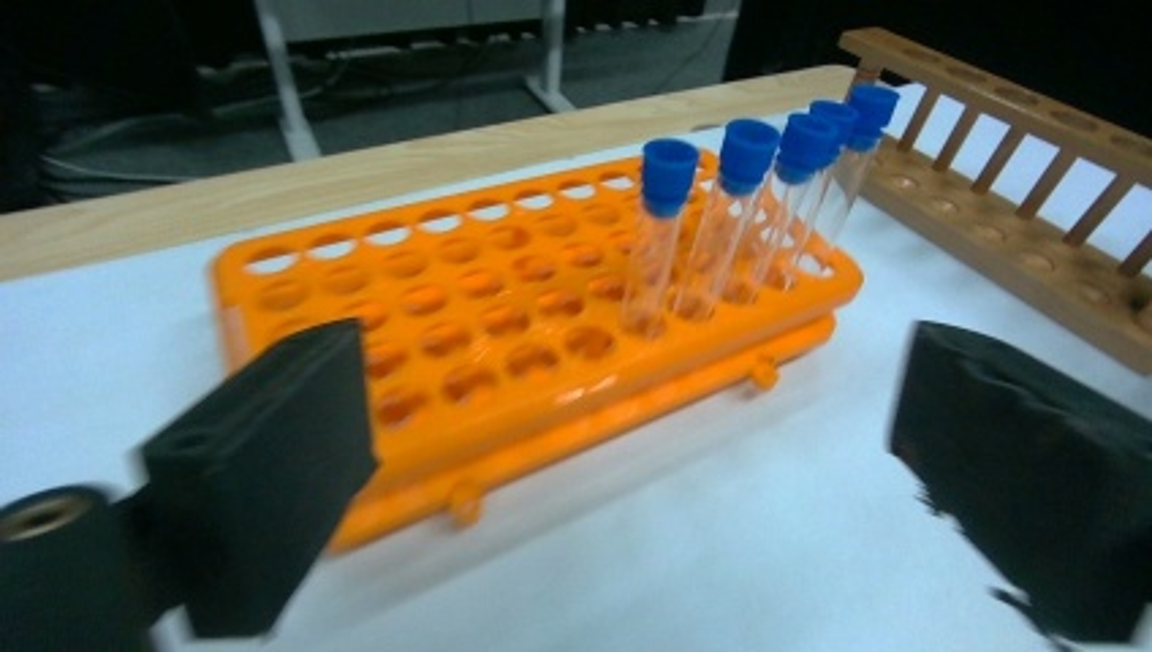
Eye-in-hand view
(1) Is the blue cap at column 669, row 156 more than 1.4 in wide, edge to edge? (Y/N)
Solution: N
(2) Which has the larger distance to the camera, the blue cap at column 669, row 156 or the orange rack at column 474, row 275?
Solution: orange rack
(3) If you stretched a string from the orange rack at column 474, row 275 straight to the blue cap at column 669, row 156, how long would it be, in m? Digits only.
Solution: 0.094
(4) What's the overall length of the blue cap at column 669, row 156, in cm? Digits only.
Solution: 2.2
